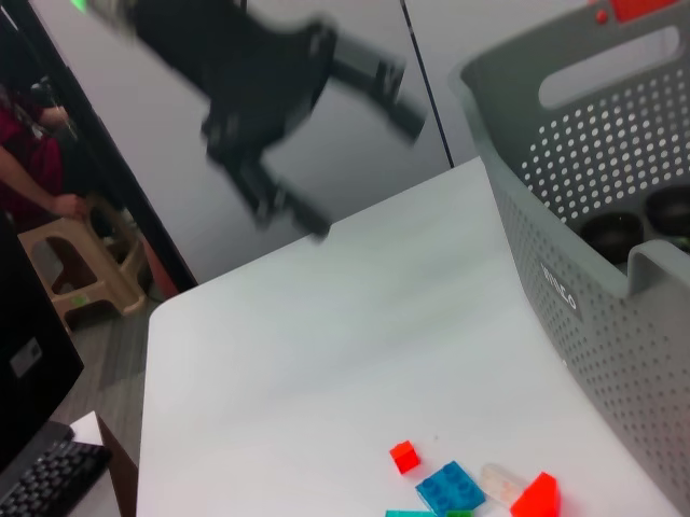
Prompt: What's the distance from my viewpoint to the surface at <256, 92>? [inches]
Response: 16.8

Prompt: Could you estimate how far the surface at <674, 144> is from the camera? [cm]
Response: 53.3

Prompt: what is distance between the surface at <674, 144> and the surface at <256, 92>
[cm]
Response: 34.0

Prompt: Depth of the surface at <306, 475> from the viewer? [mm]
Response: 471

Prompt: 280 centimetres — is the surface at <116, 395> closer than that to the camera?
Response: Yes.

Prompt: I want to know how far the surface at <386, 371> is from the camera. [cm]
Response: 53.2

